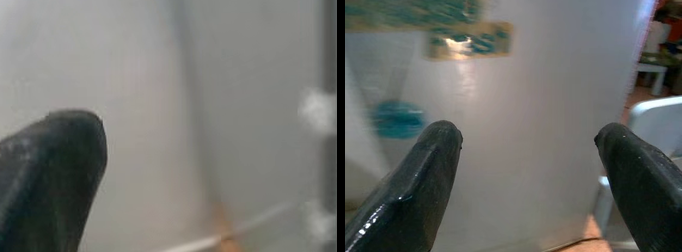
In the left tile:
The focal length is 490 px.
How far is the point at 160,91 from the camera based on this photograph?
834mm

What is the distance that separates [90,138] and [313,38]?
0.28 metres

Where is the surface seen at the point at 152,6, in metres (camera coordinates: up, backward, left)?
(0.186, -0.758, 0.024)

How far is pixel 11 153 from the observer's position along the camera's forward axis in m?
0.08

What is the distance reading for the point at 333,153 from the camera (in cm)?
36.0

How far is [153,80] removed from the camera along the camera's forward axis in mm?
822

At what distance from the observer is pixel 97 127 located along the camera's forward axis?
10.2cm

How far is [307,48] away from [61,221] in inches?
11.99

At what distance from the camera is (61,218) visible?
8.0cm

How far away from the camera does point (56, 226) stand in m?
0.08

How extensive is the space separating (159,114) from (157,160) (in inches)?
3.76

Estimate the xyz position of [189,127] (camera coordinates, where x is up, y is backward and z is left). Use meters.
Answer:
(-0.002, -0.874, -0.038)

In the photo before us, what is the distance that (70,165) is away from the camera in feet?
0.28

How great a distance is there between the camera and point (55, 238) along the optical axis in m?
0.08

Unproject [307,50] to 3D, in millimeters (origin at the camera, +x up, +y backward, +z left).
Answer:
(56, -351, -103)
